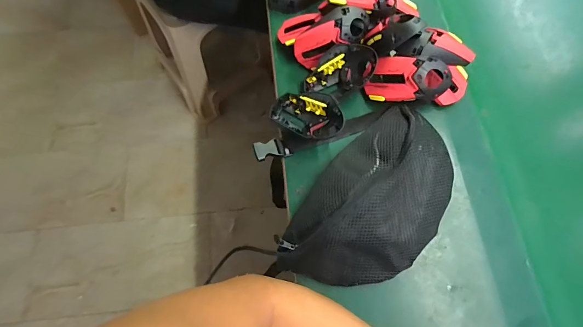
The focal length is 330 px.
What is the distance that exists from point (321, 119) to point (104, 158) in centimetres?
101.4

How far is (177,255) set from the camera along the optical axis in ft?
3.649

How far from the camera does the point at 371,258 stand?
15.66 inches

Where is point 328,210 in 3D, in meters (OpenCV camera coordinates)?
(0.043, 0.054, 0.383)

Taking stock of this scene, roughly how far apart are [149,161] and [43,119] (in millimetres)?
451

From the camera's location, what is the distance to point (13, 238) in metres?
1.081

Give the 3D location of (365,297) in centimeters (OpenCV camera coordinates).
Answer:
(9.6, 17.6, 43.1)

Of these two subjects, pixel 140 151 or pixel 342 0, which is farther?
pixel 140 151

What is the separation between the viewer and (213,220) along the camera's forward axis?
1.130m

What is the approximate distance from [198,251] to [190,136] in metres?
0.442

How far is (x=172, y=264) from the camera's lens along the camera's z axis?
1.100 metres

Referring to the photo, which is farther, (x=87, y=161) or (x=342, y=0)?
(x=87, y=161)

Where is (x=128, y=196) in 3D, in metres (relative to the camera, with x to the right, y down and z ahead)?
(-0.565, 0.113, 1.144)

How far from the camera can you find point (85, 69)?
1299mm

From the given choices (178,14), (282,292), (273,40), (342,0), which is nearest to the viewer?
(282,292)

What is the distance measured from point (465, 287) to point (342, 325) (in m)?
0.173

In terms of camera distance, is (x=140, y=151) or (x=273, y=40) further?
(x=140, y=151)

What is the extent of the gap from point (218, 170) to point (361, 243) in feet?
2.903

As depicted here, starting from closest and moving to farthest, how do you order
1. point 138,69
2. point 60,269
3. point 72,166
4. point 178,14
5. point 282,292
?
point 282,292 < point 178,14 < point 60,269 < point 72,166 < point 138,69

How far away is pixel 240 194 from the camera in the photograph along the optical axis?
3.960 feet

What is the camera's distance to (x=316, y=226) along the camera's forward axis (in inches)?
15.26

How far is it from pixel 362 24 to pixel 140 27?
112.6cm

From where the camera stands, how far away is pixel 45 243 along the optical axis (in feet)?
3.568
